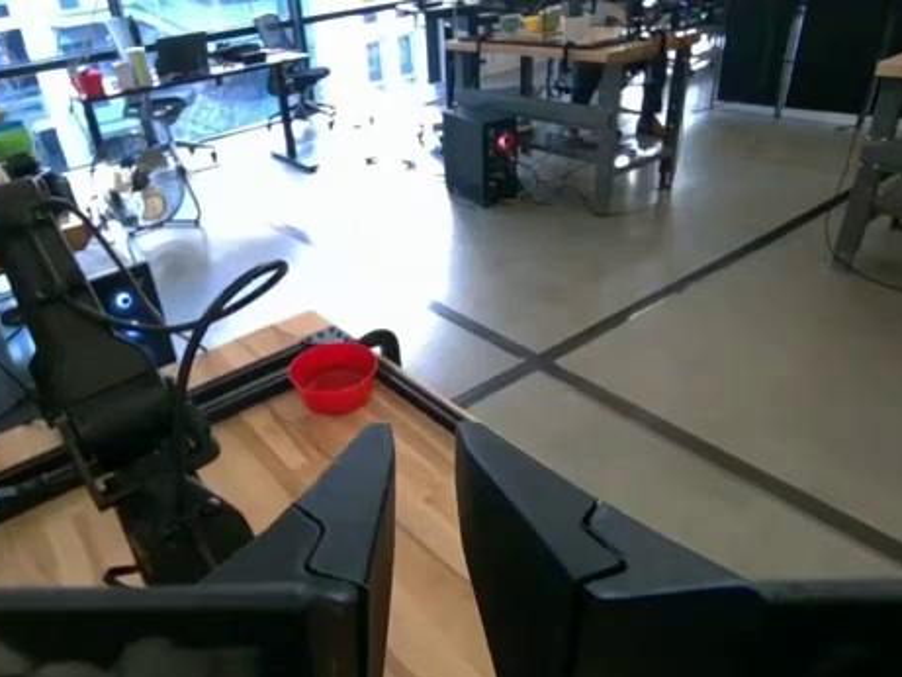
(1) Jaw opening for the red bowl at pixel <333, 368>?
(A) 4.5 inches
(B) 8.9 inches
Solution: (A)
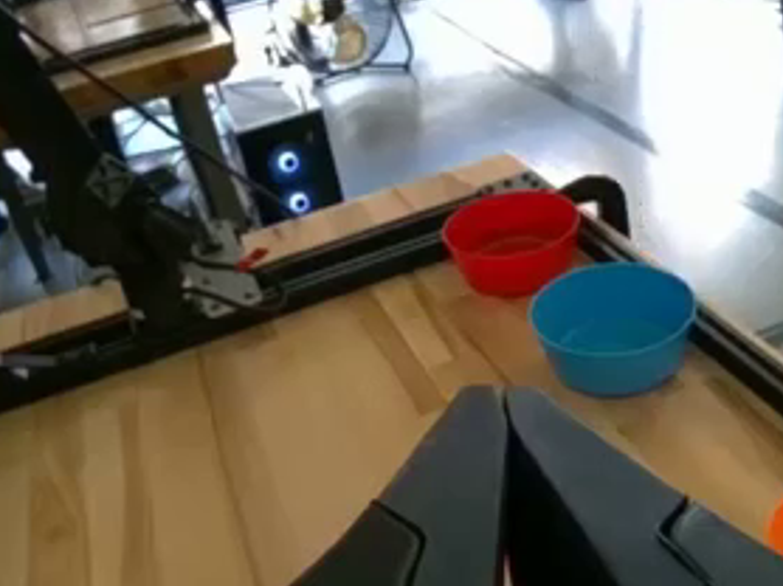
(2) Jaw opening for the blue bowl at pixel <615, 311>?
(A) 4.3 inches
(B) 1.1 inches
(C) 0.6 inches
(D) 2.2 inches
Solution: (A)
